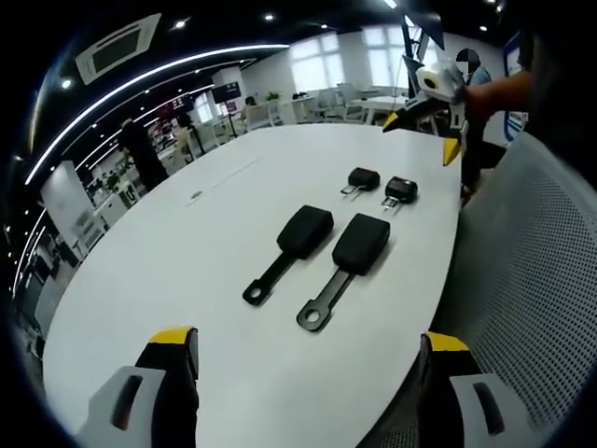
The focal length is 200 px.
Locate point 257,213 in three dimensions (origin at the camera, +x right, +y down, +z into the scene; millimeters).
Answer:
(-87, -42, 353)

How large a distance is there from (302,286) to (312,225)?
0.080 metres

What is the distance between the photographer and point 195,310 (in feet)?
0.740

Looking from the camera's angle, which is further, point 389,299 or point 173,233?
point 173,233

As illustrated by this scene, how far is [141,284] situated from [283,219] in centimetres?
31.2

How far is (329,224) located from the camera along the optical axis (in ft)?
0.900

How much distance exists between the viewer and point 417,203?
29.2 centimetres

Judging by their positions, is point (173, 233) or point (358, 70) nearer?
point (173, 233)

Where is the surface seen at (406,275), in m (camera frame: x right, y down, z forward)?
(0.119, 0.047, 0.208)

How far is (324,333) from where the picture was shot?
183 mm

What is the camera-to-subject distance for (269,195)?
1.276ft

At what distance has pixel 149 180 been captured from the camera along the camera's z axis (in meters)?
1.596

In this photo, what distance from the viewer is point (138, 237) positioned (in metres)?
0.410

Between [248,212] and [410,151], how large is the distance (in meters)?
0.441

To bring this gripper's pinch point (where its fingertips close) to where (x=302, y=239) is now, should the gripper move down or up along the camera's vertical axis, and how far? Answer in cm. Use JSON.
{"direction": "up", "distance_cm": 5.5}

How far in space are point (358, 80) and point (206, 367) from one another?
4.490 meters

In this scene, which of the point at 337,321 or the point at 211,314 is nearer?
the point at 337,321

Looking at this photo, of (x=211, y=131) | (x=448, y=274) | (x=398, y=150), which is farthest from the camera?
(x=211, y=131)

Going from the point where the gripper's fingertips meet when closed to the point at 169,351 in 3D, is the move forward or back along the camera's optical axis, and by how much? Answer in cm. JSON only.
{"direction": "back", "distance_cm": 5.4}

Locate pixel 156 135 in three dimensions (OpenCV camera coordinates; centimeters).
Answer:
(-339.6, -228.6, 307.9)

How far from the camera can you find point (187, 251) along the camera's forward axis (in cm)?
31.7

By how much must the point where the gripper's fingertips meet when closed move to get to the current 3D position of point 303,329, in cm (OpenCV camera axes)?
(-0.6, 3.8, 7.5)

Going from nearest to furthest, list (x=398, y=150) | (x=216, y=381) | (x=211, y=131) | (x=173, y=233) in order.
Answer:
1. (x=216, y=381)
2. (x=173, y=233)
3. (x=398, y=150)
4. (x=211, y=131)

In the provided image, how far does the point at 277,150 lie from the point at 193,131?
2127 millimetres

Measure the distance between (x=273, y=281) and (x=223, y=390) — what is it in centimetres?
14.8

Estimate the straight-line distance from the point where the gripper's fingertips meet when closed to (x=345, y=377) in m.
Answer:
0.086

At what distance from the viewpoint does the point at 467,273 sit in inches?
7.20
